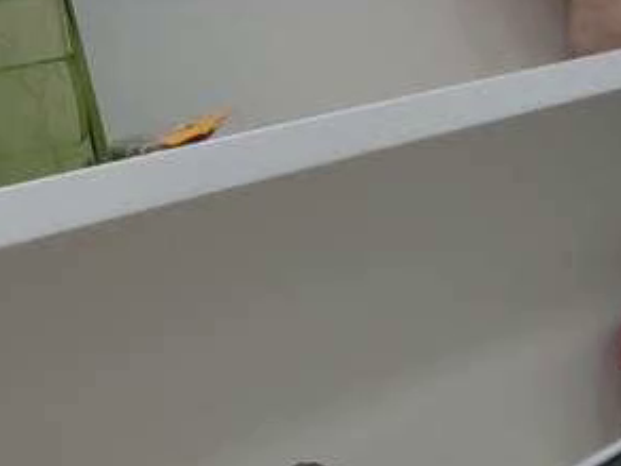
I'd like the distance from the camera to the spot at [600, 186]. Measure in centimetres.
Depth: 76 centimetres.
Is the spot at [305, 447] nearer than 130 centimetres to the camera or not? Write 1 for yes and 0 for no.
1
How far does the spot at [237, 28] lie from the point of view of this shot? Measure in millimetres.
It's roughly 570 millimetres from the lens.
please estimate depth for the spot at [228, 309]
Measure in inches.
Looks like 22 inches.
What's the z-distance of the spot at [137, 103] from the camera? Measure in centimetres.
It's 53 centimetres away.
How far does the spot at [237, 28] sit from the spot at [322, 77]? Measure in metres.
I'd say 0.07 metres.
